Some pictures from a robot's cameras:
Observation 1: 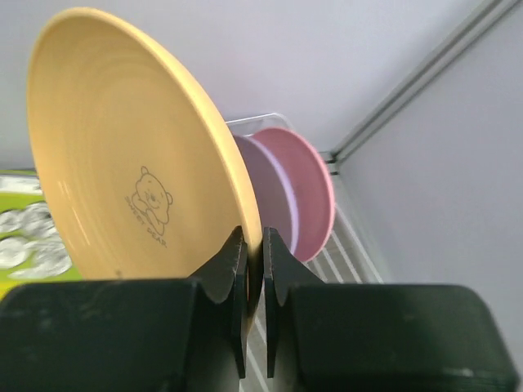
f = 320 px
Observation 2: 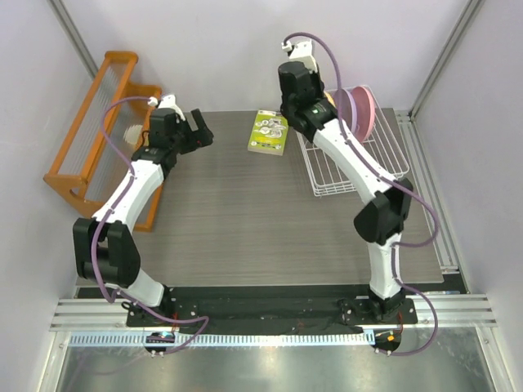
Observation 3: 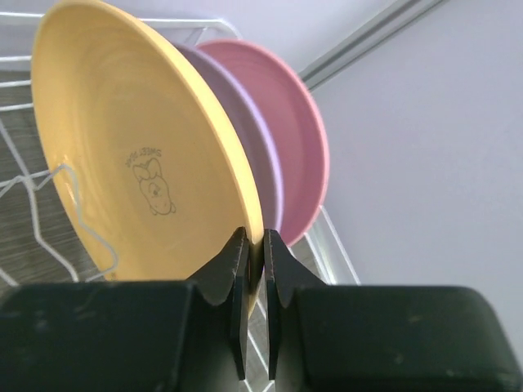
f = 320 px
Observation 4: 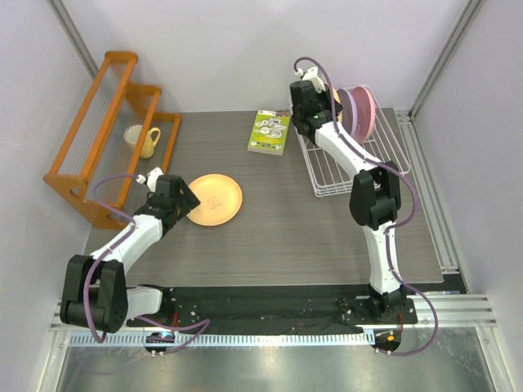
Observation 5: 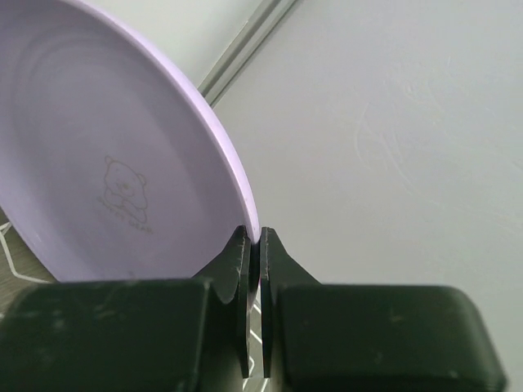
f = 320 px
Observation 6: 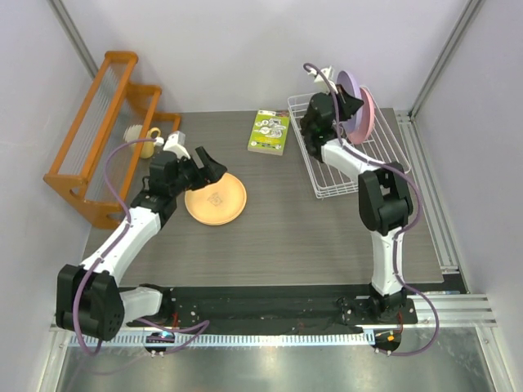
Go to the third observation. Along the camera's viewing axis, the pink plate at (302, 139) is 26.3 centimeters out.
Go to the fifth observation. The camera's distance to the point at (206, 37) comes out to 42.7 centimeters.
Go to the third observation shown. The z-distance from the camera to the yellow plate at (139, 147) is 17.2 centimeters.
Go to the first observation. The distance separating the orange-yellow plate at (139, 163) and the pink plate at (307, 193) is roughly 27.4 centimeters.
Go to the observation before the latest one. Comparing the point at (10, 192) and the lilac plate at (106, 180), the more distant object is the point at (10, 192).
